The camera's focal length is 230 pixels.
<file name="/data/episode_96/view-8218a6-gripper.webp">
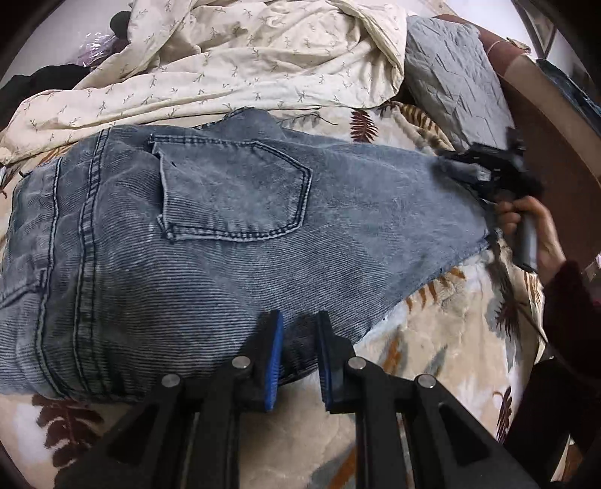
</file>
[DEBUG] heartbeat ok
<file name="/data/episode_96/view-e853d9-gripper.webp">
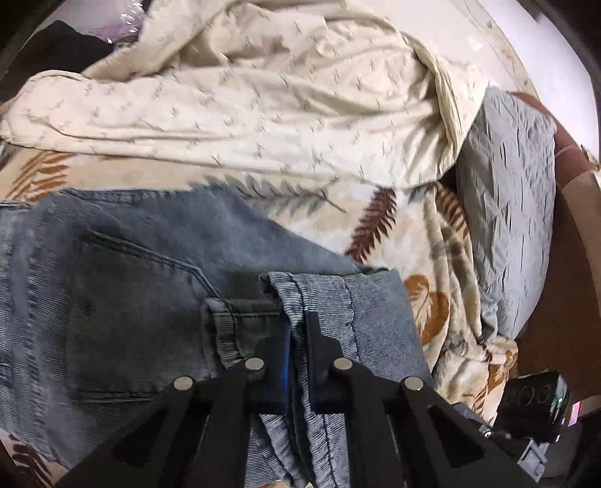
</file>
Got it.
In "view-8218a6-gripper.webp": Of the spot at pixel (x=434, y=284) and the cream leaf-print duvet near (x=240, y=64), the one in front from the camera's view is the spot at pixel (x=434, y=284).
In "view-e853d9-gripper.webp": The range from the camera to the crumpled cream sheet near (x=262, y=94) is 10 in.
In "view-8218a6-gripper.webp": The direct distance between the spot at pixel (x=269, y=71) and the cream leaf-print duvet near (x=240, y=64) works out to 2 in.
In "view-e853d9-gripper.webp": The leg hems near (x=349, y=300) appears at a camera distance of 6 in.
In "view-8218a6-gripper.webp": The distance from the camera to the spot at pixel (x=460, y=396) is 5 in.
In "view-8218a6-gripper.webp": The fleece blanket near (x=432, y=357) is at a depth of 6 in.
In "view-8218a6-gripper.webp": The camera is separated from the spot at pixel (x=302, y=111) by 12 in.
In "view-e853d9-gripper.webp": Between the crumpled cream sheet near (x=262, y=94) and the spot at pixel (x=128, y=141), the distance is 7 in.
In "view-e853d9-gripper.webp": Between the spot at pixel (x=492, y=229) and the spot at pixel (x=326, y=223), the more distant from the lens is the spot at pixel (x=492, y=229).
